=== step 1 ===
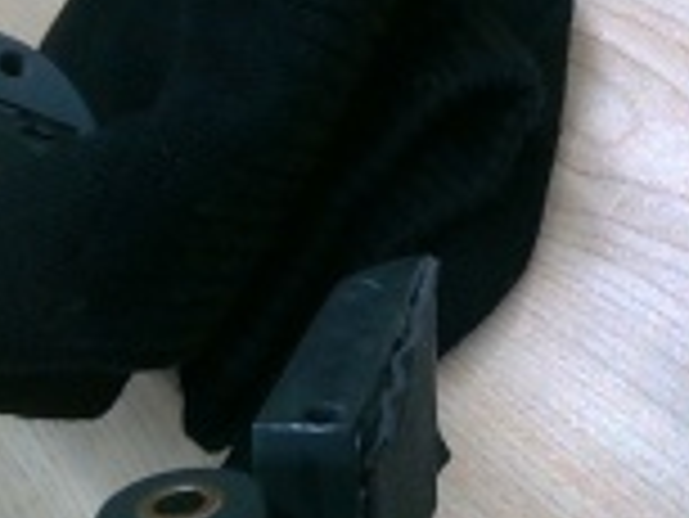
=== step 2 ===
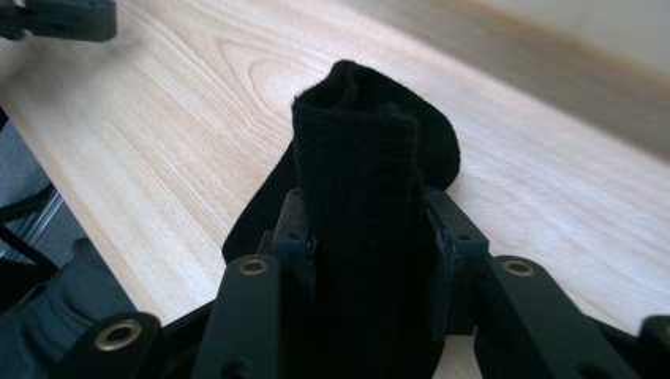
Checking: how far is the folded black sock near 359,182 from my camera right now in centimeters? 7.1 cm
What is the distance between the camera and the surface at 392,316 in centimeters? 7.9 cm
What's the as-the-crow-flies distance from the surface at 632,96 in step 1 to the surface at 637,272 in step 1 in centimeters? 3.0 cm
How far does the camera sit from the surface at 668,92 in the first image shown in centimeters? 15.1 cm
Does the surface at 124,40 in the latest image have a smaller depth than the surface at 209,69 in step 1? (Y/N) N
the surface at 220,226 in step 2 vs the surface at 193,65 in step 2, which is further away the surface at 193,65 in step 2
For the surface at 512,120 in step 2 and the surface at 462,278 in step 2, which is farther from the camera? the surface at 512,120 in step 2
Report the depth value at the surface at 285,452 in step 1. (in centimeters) 6.8 cm
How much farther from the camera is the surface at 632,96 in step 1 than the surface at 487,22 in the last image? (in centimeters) 2.1 cm
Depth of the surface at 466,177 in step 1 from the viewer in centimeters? 13.2 cm
